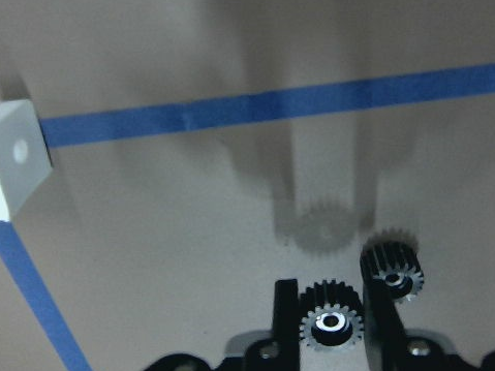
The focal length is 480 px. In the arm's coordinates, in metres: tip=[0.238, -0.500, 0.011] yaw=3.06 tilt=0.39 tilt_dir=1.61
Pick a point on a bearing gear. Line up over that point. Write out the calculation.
Bearing gear: pixel (333, 327)
Where the gripper would land: (329, 302)
Gap right in the picture ≈ 0.002 m
Gap up in the picture ≈ -0.010 m
Picture right, in the arm's axes = (cos(yaw), sin(yaw)) = (cos(3.06), sin(3.06)) = (-0.997, 0.082)
Picture up, in the arm's axes = (-sin(yaw), cos(yaw)) = (-0.082, -0.997)
Move = gap right × picture right + gap up × picture up = 0.002 × (-0.997, 0.082) + (-0.010) × (-0.082, -0.997) = (-0.001, 0.010) m
New position = tip + move = (0.238, -0.500) + (-0.001, 0.010) = (0.237, -0.490) m
Length of the move = √((-0.001)² + 0.010²) = 0.010 m
Lined up before the move (within 0.02 m)? 0.010 < 0.02, so yes
